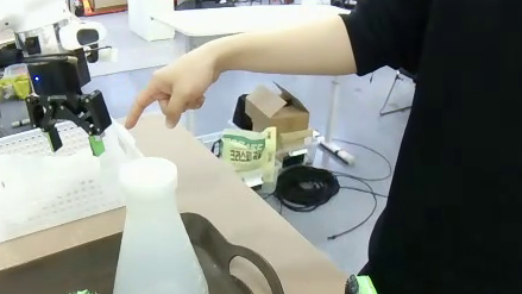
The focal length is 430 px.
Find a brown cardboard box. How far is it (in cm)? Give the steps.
Location: (281, 112)
Opposite edges: (252, 121), (299, 100)
Size in pixels = sqrt((299 - 252)^2 + (121 - 100)^2) = 51 px
True size: about 26.7 cm
Distance = focal length * true size / size in pixels = 430 * 26.7 / 51 = 225.1 cm
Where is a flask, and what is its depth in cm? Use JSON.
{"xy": [159, 286], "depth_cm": 39.9}
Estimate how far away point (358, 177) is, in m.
2.306
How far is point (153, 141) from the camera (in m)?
0.813
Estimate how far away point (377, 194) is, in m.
2.153
